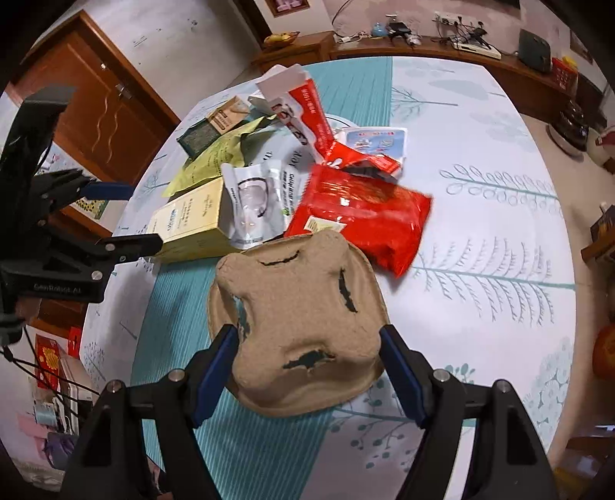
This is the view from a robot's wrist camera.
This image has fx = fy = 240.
[request] Estimate the camera's range to the point at <113, 199>. Reply in plain English.
[reply] The range from the camera to the point at <113, 199> is 161 millimeters.
[request] Would the point at <364, 94> be farther from the viewpoint than the point at <288, 181>?
[reply] Yes
[request] Work out how far the point at <355, 110> is from the camera's viewpoint. Reply in plain English.
[reply] The point at <355, 110> is at a depth of 229 millimeters.
[request] The point at <314, 105> — depth? Reply in plain English.
[reply] Relative to the camera, the point at <314, 105> sits at a depth of 168 millimeters.
[request] depth from camera for the point at <311, 179>
Reply in plain English.
[reply] The camera sees the point at <311, 179> at a depth of 178 millimeters.
[request] How far into the scene is the point at <428, 277>, counting from the camera? Reply in plain English.
[reply] The image puts the point at <428, 277> at a depth of 142 millimeters.
